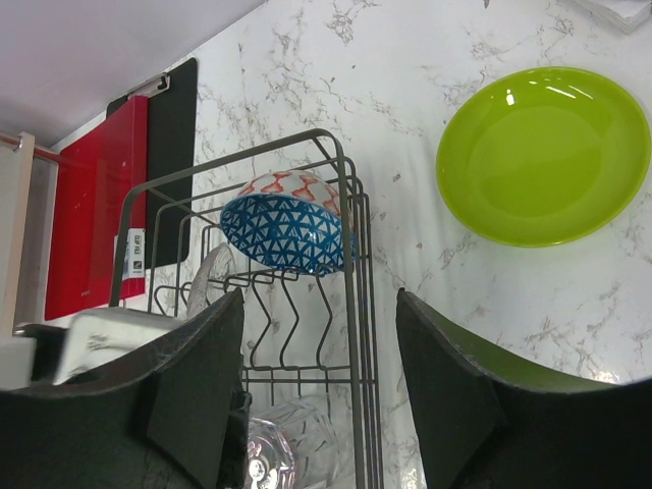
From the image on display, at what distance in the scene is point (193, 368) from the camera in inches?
3.63

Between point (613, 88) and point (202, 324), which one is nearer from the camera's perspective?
point (202, 324)

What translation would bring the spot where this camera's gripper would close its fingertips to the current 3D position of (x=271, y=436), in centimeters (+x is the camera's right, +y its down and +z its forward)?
(-3.4, 11.0, 12.3)

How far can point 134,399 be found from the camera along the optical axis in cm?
6.4

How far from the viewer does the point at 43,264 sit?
26.63 inches

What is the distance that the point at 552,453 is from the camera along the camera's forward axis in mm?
54

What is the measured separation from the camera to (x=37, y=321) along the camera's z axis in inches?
25.49

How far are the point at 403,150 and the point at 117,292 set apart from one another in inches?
12.06

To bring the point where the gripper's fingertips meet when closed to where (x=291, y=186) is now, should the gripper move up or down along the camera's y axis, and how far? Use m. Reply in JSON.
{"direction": "up", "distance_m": 0.063}

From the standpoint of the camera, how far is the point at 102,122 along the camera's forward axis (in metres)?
0.665

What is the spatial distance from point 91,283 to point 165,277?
0.158m

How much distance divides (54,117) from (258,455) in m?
0.705

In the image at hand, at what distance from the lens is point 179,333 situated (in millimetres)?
102

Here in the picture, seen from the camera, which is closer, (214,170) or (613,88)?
(613,88)

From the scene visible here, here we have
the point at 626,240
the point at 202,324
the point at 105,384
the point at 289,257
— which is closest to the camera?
the point at 105,384

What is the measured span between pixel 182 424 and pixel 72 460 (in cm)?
3.3

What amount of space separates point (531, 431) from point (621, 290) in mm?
295

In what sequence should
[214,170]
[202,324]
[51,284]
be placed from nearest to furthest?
[202,324] → [214,170] → [51,284]

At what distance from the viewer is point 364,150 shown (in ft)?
1.352

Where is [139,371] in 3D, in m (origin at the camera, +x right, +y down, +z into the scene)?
(-0.037, 0.025, 0.079)

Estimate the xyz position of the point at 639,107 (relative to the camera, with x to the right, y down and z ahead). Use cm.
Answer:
(22.7, -10.0, 28.4)

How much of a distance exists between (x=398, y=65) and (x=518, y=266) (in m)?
0.238

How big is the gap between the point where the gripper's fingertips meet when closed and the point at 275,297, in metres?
0.285

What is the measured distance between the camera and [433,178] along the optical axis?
14.52 inches

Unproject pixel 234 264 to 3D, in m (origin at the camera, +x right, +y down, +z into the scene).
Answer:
(-0.104, 0.022, 0.463)

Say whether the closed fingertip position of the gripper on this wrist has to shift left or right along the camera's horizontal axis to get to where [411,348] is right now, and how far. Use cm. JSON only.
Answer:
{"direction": "right", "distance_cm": 2.9}

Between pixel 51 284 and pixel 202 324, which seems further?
pixel 51 284
